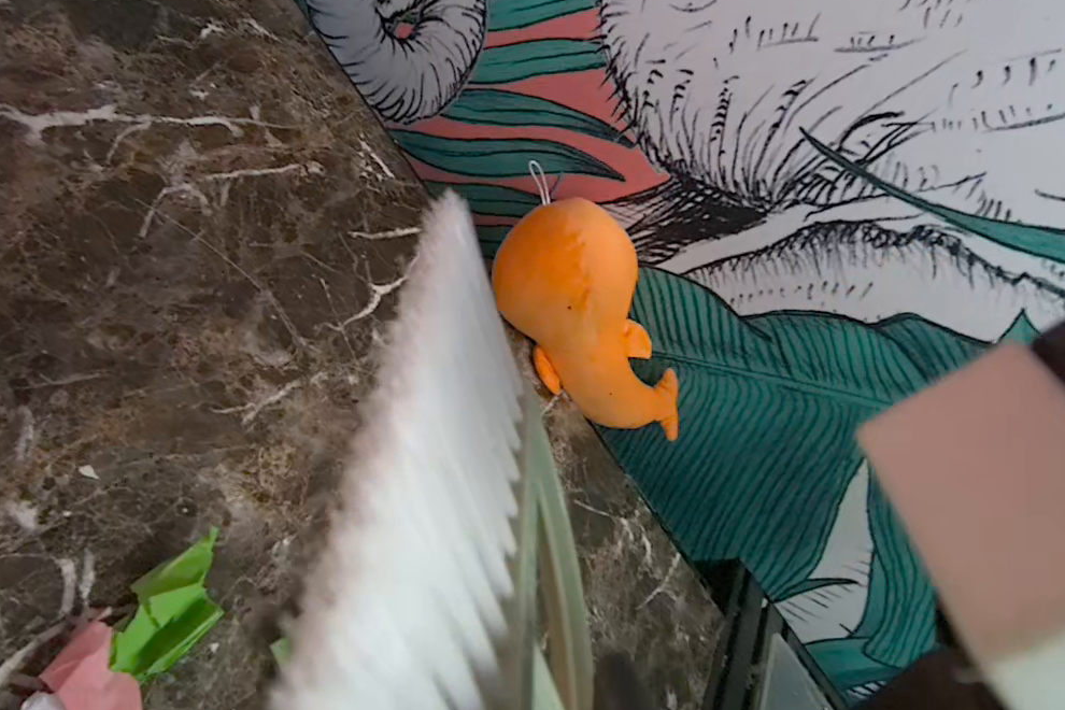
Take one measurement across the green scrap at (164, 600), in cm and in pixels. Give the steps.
Real span ~ 3.6 cm
Edge pixels: (141, 578), (201, 637)
Span in the image = sqrt((201 - 141)**2 + (637 - 578)**2) = 84 px
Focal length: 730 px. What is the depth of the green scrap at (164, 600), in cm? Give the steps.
Depth = focal length * real span / span in the image = 730 * 3.6 / 84 = 31.3 cm
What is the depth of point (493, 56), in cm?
65.9
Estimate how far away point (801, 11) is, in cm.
53.7
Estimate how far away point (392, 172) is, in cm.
61.7
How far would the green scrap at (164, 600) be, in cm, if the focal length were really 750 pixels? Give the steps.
Depth = focal length * real span / span in the image = 750 * 3.6 / 84 = 32.1 cm
